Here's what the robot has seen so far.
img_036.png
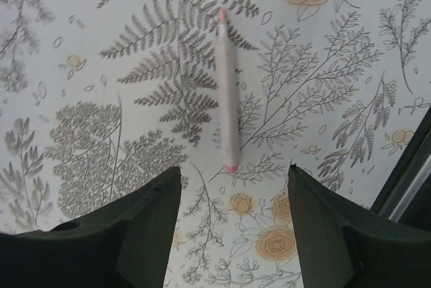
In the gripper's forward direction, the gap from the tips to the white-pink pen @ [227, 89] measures 73 millimeters.
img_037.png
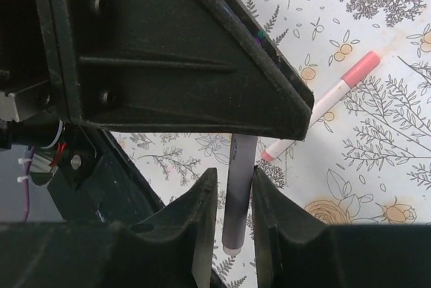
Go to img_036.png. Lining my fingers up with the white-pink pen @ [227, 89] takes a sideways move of 6 millimeters left.
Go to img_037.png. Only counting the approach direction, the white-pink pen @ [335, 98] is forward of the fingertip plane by 97 millimeters.
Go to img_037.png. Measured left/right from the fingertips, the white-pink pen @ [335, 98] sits 81 millimeters right.
